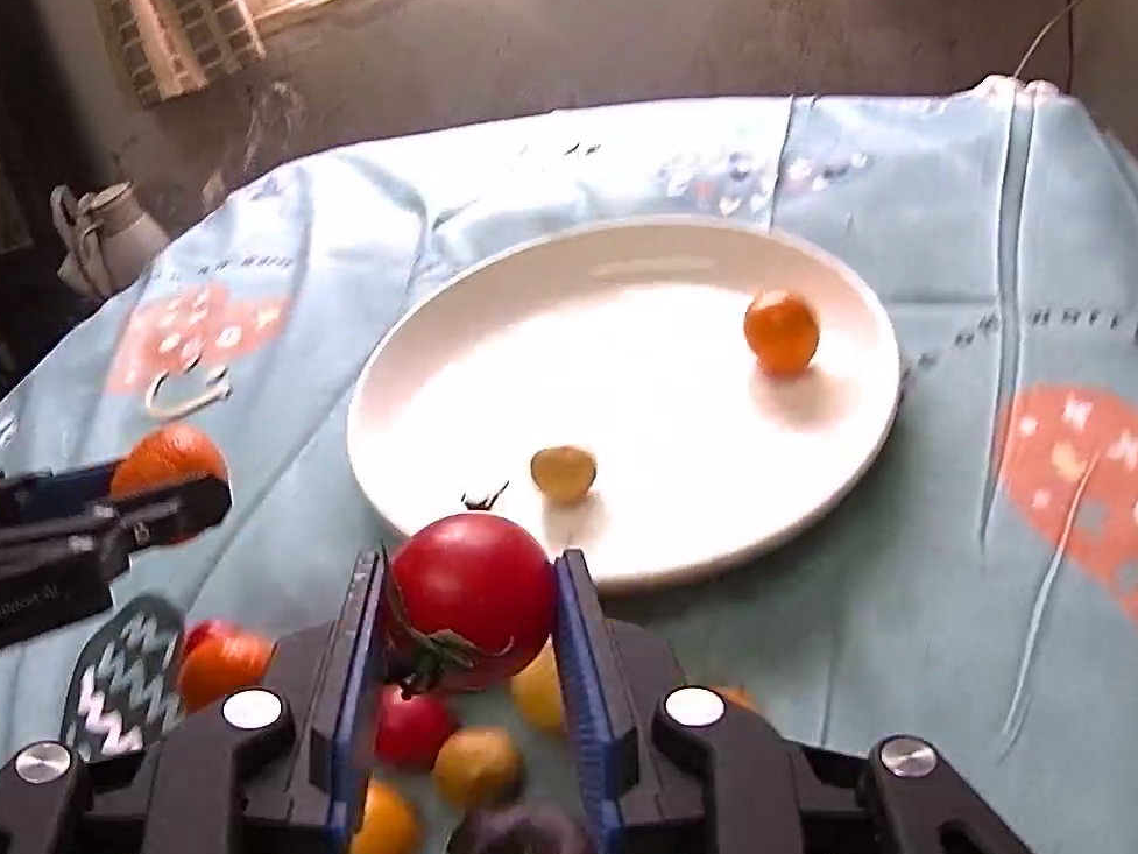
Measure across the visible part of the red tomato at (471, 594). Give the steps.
Physical size ~ 3.1 cm
Edges: (471, 512), (471, 690)
Apparent size = 690 - 512 = 178 px
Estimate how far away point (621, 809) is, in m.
0.065
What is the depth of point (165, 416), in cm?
44.0
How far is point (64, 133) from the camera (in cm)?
146.6
